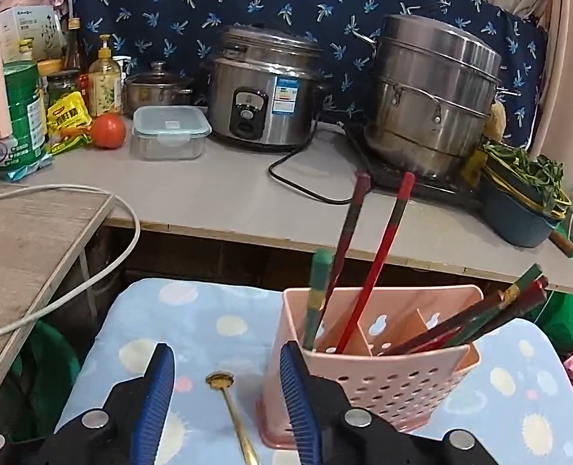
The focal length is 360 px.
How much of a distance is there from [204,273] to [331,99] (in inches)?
25.79

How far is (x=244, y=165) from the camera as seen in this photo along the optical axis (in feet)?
2.27

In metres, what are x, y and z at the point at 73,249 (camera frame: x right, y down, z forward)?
(-0.241, 0.017, 0.352)

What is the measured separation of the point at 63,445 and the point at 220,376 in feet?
0.97

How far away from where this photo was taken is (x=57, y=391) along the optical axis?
17.72 inches

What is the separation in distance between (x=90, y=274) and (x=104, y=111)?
0.44 meters

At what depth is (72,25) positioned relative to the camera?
2.136ft

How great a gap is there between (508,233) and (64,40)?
1.24 metres

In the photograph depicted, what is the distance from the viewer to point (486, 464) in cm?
5.7

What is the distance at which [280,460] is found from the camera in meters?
0.27

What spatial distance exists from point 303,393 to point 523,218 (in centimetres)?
73.3

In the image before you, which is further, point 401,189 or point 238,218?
point 238,218

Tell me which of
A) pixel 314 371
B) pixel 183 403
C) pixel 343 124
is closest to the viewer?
pixel 314 371

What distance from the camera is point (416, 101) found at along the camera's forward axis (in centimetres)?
62.4

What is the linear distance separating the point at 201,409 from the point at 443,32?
2.327 ft

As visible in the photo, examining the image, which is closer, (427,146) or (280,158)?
(427,146)

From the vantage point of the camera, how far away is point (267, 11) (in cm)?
82.7

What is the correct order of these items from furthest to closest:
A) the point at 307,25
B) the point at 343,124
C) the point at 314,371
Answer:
the point at 343,124 > the point at 307,25 > the point at 314,371

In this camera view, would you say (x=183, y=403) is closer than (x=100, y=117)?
Yes

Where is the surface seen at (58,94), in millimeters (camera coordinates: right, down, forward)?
(-497, -328, 639)

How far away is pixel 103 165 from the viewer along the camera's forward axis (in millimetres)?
596

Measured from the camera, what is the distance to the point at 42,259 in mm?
326

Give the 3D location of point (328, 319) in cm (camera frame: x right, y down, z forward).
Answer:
(3.4, 6.7, 26.8)
